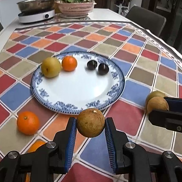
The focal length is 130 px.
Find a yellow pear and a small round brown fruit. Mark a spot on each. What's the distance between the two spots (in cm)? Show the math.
Yellow pear: at (51, 67), depth ≈ 27.9 cm
Small round brown fruit: at (90, 122), depth ≈ 10.6 cm
Difference in the image plane ≈ 11.6 cm
Depth difference = 27.9 - 10.6 = 17.3 cm
Distance = √(difference in the image plane² + depth difference²) = √(11.6² + 17.3²) = 20.8 cm
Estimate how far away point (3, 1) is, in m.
1.225
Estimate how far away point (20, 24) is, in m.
0.664
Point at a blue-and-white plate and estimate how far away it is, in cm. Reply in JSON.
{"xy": [41, 90], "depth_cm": 26.2}
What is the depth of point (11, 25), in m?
0.670
